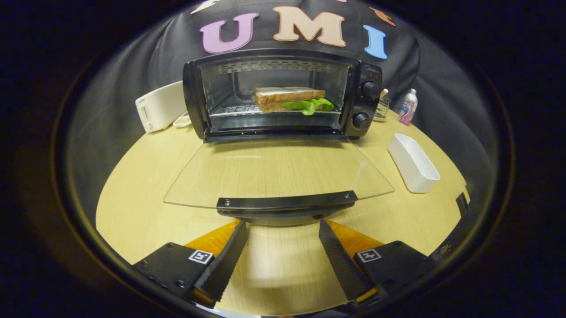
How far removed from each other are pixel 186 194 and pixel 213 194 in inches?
1.93

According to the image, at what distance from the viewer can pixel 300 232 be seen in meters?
0.148

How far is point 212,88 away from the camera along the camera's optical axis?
20.9 cm

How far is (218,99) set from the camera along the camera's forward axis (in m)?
0.248

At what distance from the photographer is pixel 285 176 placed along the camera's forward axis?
21.5cm

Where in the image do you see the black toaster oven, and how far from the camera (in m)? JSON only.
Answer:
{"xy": [283, 95], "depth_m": 0.190}

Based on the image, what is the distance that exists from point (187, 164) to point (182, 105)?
38.3 centimetres

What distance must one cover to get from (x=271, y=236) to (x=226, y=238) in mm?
62

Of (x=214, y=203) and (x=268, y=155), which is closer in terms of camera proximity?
(x=214, y=203)

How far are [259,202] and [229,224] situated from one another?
0.138ft

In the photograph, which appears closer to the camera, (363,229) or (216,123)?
(363,229)

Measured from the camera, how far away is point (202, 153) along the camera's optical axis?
0.245m

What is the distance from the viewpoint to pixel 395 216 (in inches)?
6.14

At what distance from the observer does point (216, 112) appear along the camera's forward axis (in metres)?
0.243

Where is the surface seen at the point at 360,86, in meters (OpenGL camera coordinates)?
(0.127, 0.153, -0.188)

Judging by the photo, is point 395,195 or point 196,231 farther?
point 395,195

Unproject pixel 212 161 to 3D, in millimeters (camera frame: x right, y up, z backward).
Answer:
(-128, 7, -231)

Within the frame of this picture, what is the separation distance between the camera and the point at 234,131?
24.8cm
